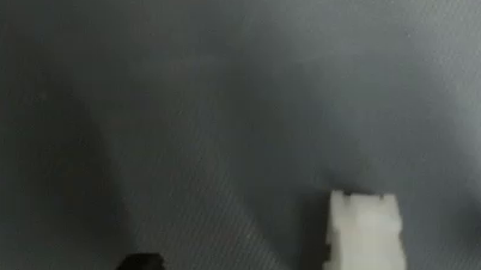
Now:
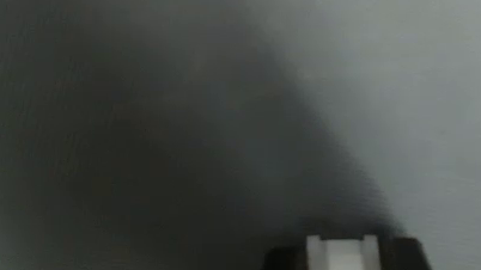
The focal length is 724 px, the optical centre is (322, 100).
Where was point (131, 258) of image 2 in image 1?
[160, 206]
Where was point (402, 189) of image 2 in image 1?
[417, 159]
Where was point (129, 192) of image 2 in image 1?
[165, 144]
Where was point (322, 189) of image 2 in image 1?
[344, 154]
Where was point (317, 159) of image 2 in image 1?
[342, 126]
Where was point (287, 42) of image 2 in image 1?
[326, 15]
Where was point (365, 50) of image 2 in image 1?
[396, 28]
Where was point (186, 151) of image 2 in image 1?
[222, 109]
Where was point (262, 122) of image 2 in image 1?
[295, 87]
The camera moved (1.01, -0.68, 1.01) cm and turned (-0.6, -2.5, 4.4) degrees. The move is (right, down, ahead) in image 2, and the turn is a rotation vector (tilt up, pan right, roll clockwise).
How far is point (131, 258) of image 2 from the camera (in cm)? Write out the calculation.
In image 1: (160, 206)
Lens distortion: small
Without the rotation = (160, 206) rotated by (0.6, 2.5, -4.4) degrees = (201, 208)
Shift in x = 201 - 131 = 70 px
Pixels from centre = 201 - 322 = -121 px
Depth = (focal length * move right - pixels from centre * move ahead) / shift = (724 * 1.01 - (-121) * 1.01) / 70 = (731.24 - (-122.21)) / 70 = 853.45 / 70 = 12.2 cm
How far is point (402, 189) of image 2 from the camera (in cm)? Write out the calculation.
In image 1: (417, 159)
Lens distortion: small
Without the rotation = (417, 159) rotated by (0.6, 2.5, -4.4) degrees = (453, 143)
Shift in x = 453 - 402 = 51 px
Pixels from centre = 453 - 322 = 131 px
Depth = (focal length * move right - pixels from centre * move ahead) / shift = (724 * 1.01 - 131 * 1.01) / 51 = (731.24 - 132.31) / 51 = 598.93 / 51 = 11.7 cm
